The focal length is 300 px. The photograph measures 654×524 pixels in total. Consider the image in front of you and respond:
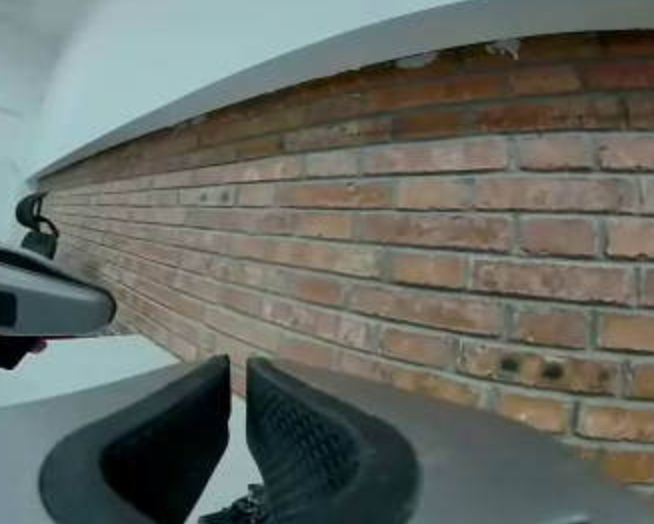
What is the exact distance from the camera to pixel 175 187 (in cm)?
87.4

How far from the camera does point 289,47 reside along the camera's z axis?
0.473m

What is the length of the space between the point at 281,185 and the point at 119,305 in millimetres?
901

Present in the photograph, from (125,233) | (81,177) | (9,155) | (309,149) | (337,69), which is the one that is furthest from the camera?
(9,155)

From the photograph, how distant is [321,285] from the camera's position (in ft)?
1.959

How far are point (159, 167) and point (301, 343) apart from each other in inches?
31.95

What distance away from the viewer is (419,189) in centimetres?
51.6

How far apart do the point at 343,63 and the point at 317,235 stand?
1.117 feet

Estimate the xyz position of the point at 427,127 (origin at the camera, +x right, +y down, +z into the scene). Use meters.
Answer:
(0.185, -0.227, 0.509)

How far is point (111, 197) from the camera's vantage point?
115.4cm

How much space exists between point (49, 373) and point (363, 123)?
0.910m

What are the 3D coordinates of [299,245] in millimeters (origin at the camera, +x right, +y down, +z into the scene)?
(-56, -34, 627)

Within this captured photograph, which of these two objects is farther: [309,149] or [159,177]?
[159,177]

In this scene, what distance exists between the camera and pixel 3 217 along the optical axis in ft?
6.598

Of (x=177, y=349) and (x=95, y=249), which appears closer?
(x=177, y=349)

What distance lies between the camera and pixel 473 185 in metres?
0.476

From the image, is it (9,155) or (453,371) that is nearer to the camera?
(453,371)

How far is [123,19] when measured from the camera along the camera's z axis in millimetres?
952

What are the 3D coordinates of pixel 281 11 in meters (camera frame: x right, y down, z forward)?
(-0.063, -0.502, 0.480)

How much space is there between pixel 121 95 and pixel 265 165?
75.9cm

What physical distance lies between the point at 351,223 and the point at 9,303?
1.726 ft

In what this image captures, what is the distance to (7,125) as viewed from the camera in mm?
1832

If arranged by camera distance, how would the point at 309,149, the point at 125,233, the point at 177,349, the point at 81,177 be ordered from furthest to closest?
the point at 81,177, the point at 125,233, the point at 177,349, the point at 309,149
